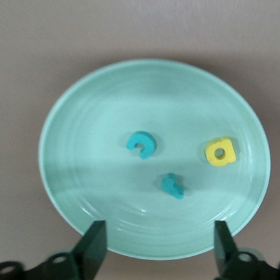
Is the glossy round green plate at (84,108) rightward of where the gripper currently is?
No.
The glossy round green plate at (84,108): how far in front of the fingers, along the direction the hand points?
Roughly 5.1 cm ahead of the tips.
